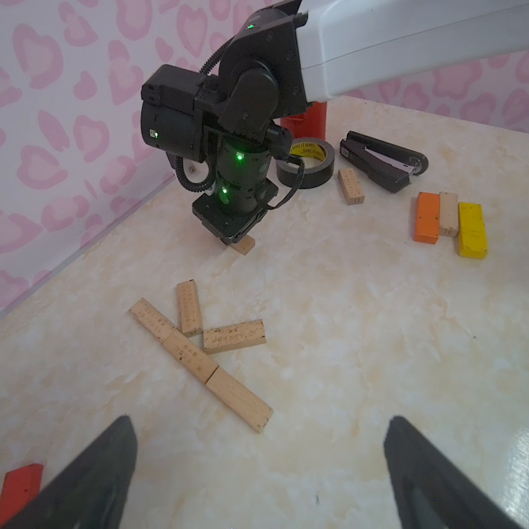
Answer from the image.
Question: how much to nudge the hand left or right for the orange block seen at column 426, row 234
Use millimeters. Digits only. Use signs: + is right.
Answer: 231

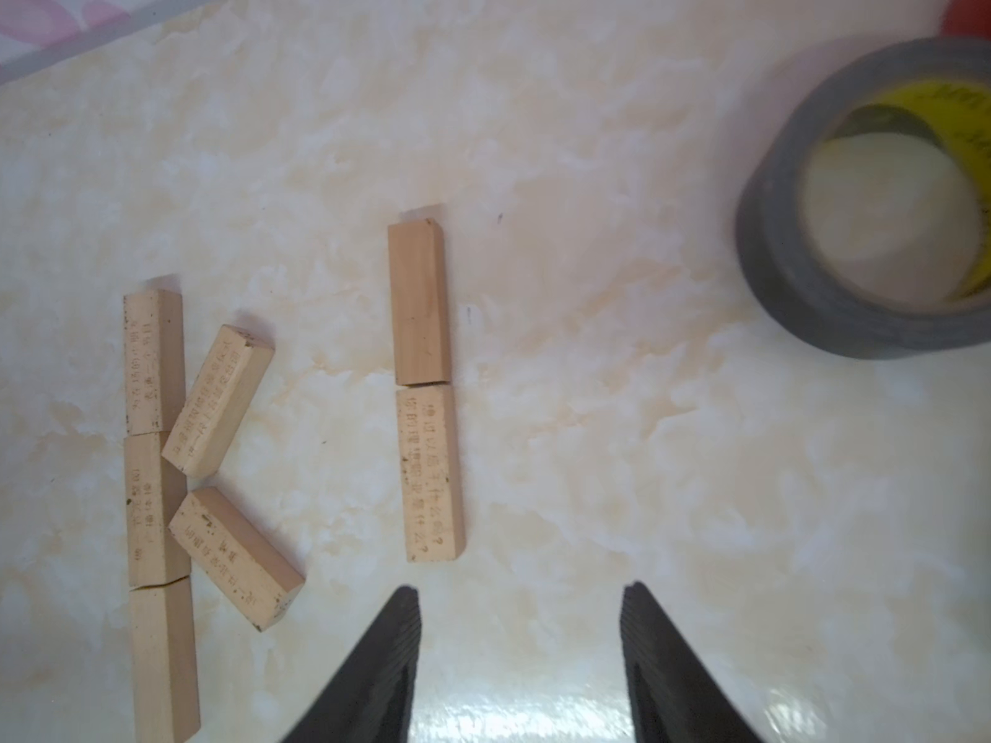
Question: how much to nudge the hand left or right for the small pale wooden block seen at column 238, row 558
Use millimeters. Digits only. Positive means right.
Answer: -141

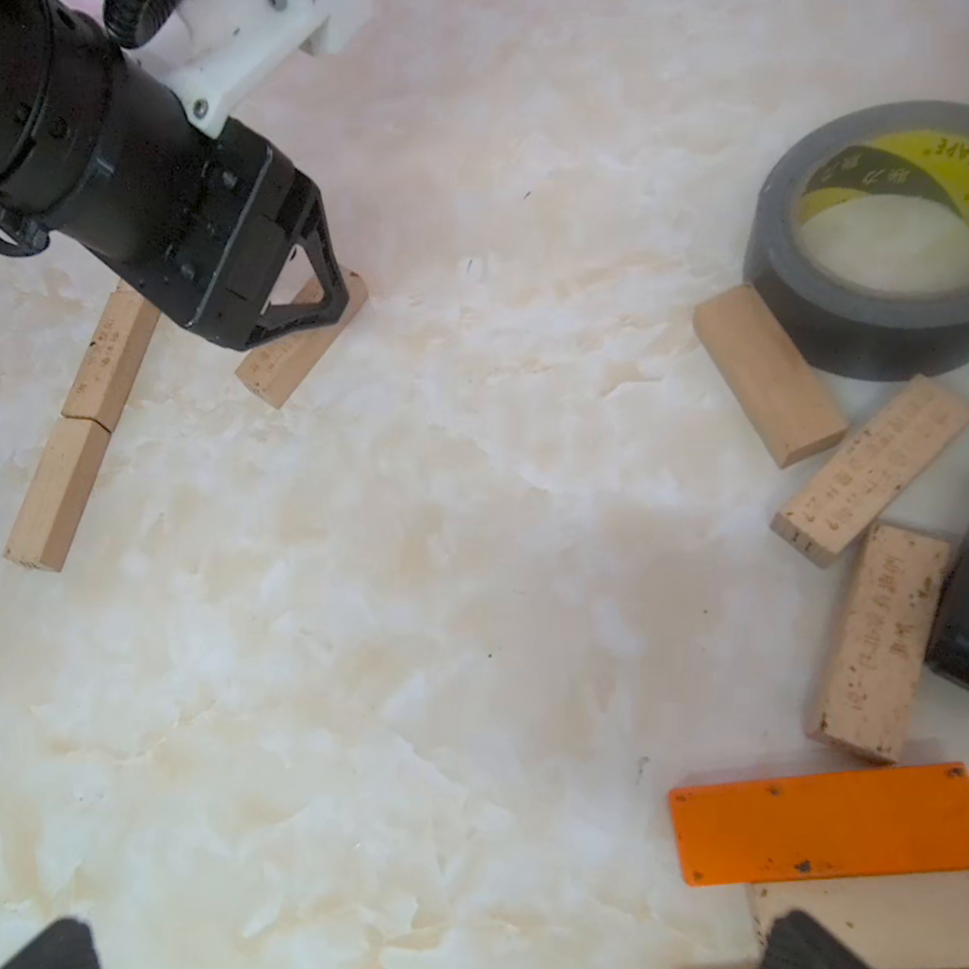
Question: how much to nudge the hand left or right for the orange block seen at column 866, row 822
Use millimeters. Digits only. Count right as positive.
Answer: 141

